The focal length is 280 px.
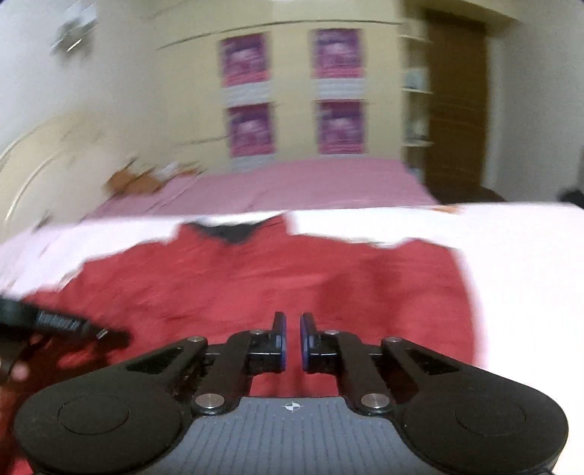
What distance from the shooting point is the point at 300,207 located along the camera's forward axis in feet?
3.71

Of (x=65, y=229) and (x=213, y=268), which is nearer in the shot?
(x=213, y=268)

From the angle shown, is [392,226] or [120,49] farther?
[120,49]

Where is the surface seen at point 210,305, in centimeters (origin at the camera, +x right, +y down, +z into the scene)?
(-7.9, 6.5, 26.1)

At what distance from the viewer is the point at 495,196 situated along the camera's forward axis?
2421 millimetres

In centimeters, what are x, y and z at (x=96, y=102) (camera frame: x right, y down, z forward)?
(-117.4, -83.5, 126.3)

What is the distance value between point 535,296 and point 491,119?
115.11 inches

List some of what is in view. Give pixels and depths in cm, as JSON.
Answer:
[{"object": "jacket", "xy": [255, 285], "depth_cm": 28.5}]

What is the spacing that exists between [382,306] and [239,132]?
215.0 centimetres

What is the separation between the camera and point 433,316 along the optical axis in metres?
0.21

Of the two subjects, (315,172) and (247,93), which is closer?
(315,172)

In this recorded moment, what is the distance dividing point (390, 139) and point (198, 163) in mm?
1593

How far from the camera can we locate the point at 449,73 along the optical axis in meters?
2.03

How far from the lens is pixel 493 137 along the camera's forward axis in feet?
7.46

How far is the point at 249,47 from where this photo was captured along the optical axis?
1793 millimetres

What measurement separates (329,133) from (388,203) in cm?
119.6

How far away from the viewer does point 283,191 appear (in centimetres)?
133.3

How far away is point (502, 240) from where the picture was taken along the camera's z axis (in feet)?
1.17
